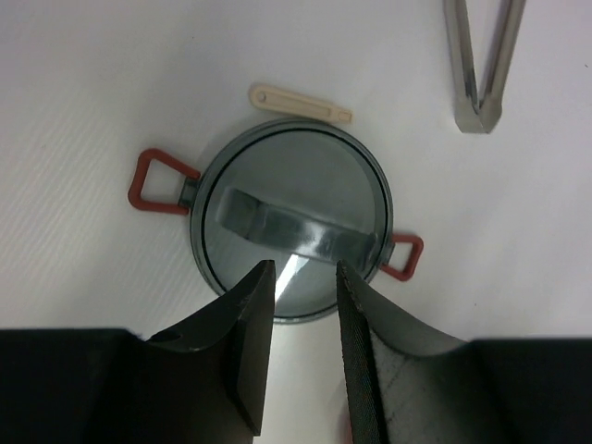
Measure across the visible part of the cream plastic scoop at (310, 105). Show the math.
Real size ≈ 7.3 cm
Endpoints: (248, 93), (352, 114)
Apparent size = sqrt((352 - 248)^2 + (114 - 93)^2) = 106 px
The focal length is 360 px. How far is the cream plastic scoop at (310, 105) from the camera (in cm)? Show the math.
Depth = focal length * real size / apparent size = 360 * 7.3 / 106 = 24.8 cm
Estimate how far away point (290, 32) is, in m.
0.228
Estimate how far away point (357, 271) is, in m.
0.262
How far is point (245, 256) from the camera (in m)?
0.239
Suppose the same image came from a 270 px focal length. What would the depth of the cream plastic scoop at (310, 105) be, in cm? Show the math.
Depth = focal length * real size / apparent size = 270 * 7.3 / 106 = 18.6 cm
